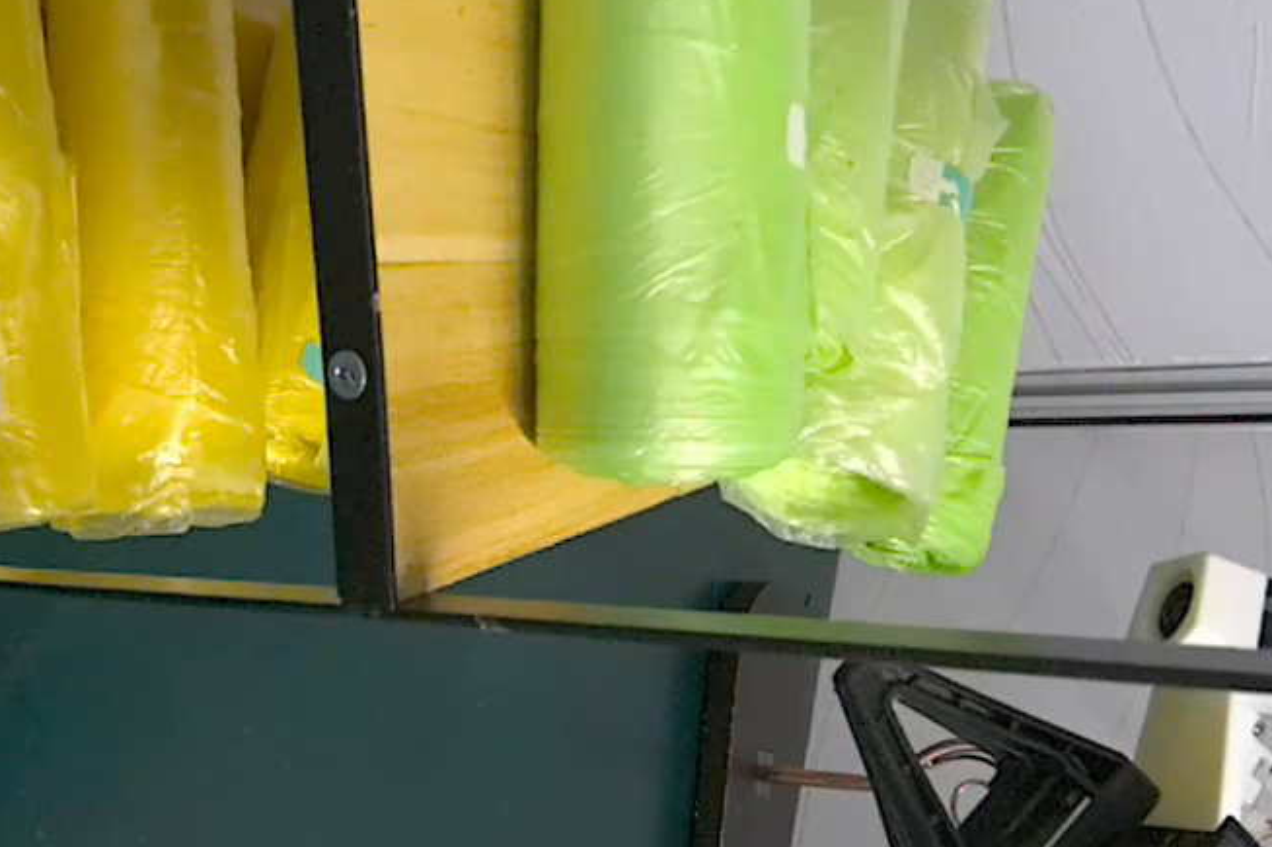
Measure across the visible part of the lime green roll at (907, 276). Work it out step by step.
True size ≈ 11.9 cm
Edge pixels: (814, 544), (985, 57)
Size in pixels = √((985 − 814)² + (544 − 57)²) = 516 px
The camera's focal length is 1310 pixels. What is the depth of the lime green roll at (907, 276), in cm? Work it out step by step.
Depth = focal length × true size ÷ size in pixels = 1310 × 11.9 ÷ 516 = 30.2 cm
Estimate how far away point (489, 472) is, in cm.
22.9
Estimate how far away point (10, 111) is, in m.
0.268
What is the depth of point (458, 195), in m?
0.218
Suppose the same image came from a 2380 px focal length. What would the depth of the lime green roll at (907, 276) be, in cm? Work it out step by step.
Depth = focal length × true size ÷ size in pixels = 2380 × 11.9 ÷ 516 = 54.9 cm
